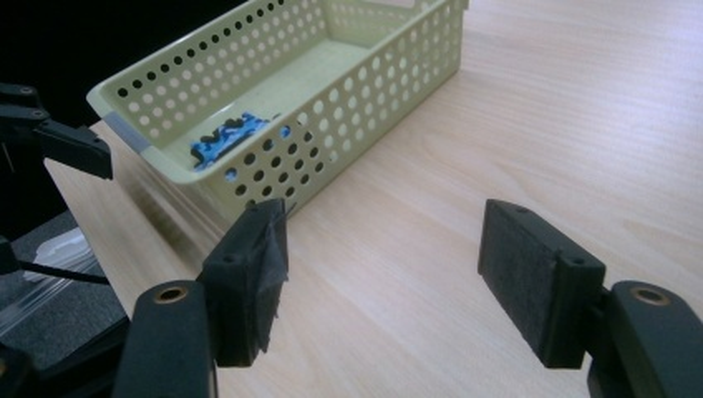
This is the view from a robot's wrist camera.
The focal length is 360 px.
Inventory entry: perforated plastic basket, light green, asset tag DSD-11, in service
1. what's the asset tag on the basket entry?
DSD-11
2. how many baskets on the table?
There is one basket on the table.
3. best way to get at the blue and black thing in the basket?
Reach in from the open top and keep clear of the basket's sides.
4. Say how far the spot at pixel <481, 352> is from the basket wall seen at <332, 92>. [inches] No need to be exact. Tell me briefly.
Somewhere around 8 inches.
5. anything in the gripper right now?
no, it's empty
